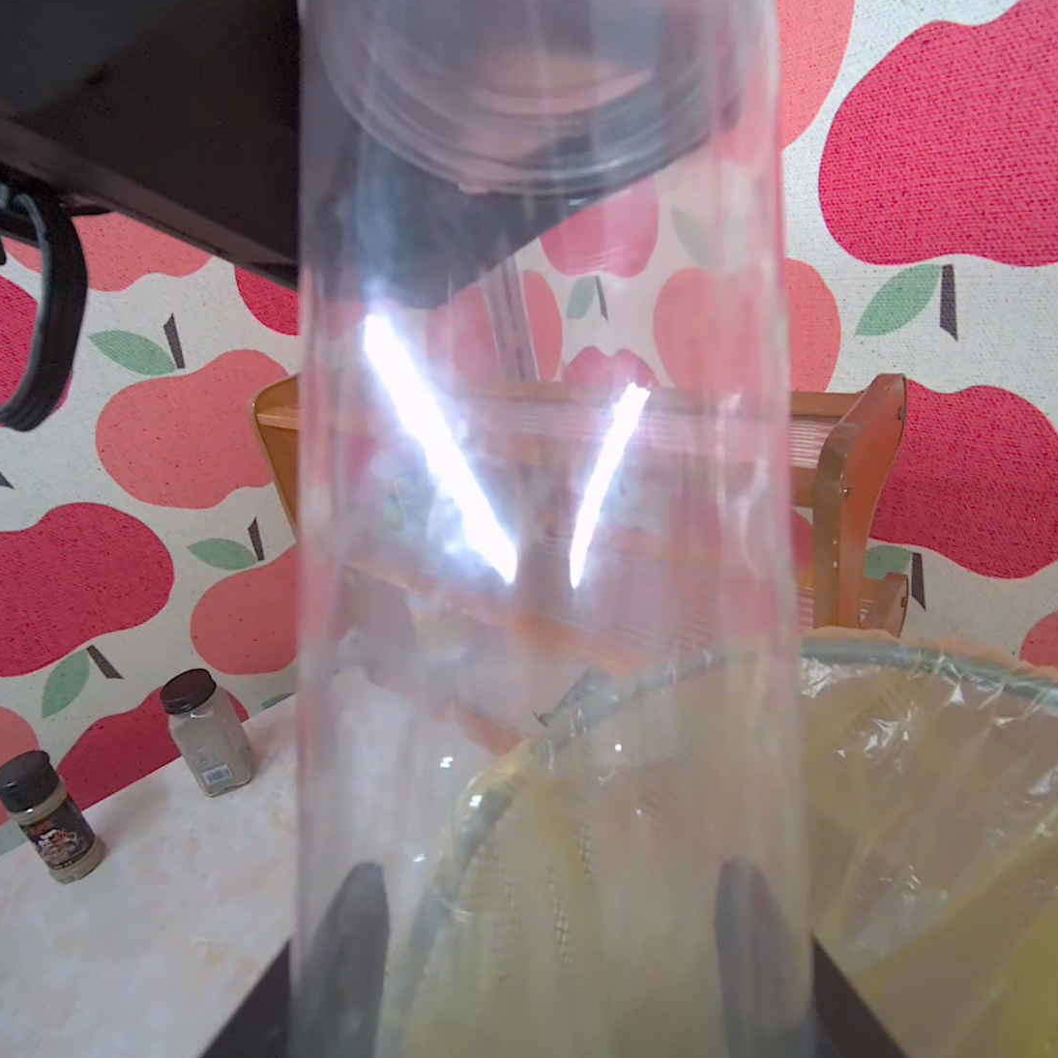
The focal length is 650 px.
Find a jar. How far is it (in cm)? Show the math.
Position in the image: (25, 783)
Opposite edges: (9, 760), (90, 871)
Span in pixels = √((90 − 9)² + (871 − 760)²) = 137 px
Actual span ≈ 11.2 cm
Distance = focal length × actual span ÷ span in pixels = 650 × 11.2 ÷ 137 = 53.1 cm
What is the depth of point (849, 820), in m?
0.22
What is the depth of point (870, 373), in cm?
49.5
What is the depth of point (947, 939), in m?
0.21
